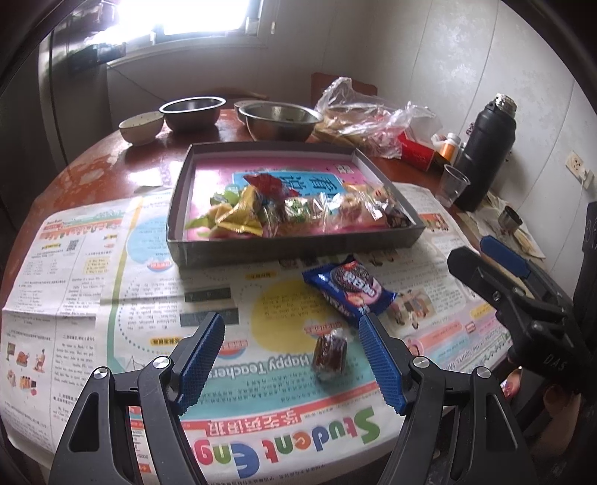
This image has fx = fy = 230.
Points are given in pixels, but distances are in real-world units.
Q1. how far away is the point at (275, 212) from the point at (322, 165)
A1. 198 millimeters

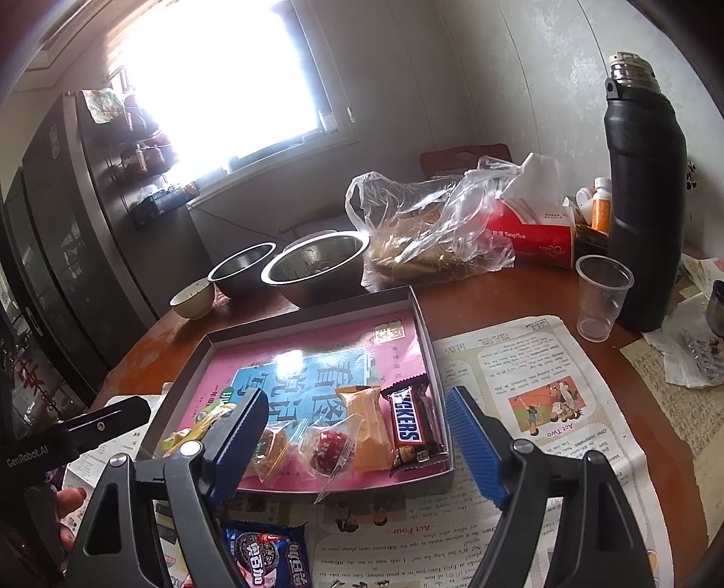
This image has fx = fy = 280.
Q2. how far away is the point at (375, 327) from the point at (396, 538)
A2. 228 millimeters

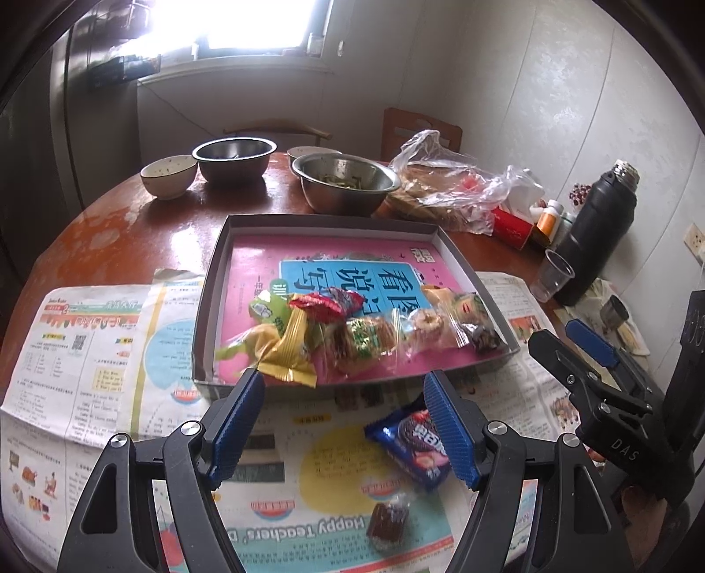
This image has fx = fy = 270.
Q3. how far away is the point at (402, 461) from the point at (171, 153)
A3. 1443 millimeters

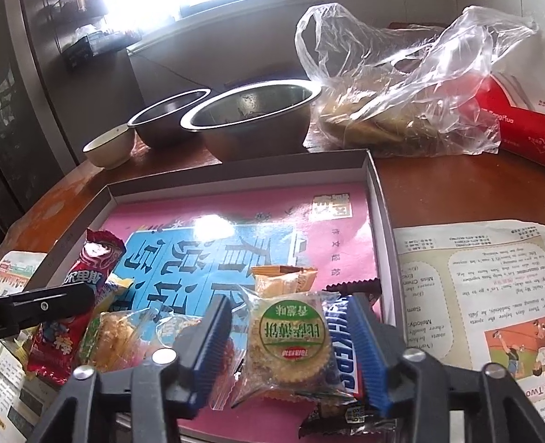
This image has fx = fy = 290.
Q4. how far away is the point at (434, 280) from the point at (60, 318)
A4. 242 millimeters

